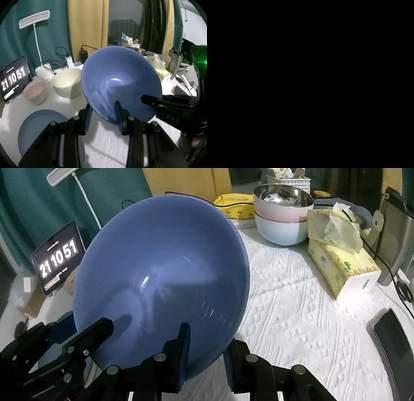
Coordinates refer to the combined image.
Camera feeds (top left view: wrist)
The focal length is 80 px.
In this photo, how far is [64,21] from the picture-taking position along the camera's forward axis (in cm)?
27.7

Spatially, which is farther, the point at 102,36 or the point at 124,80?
the point at 102,36

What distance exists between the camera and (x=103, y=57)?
0.542 feet

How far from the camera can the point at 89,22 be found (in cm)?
30.9

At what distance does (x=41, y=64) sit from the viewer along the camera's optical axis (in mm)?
306

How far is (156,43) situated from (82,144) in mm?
1199

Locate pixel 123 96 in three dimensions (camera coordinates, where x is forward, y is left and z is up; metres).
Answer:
(0.188, -0.052, -0.032)

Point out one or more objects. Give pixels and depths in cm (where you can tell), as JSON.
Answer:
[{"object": "white lamp", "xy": [35, 19]}, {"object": "tablet clock", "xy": [12, 78]}, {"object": "blue plate", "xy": [38, 124]}, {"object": "pink-lined bowl", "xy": [35, 90], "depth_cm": 24.5}, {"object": "large blue bowl", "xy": [120, 82], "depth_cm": 20.4}, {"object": "cream bowl", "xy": [67, 81], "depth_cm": 29.6}]

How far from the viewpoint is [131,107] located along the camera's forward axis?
16.3 cm

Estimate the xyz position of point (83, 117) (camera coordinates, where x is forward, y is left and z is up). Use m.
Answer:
(0.083, 0.022, -0.038)

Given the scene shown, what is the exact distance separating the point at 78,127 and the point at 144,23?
1.32 metres

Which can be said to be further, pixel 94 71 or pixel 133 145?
pixel 94 71

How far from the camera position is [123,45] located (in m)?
0.47

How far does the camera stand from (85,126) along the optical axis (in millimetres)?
74

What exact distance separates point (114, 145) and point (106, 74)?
17.3 cm

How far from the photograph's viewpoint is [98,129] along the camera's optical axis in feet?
0.57

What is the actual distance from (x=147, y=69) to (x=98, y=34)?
34.2 centimetres

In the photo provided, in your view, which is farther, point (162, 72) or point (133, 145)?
point (162, 72)
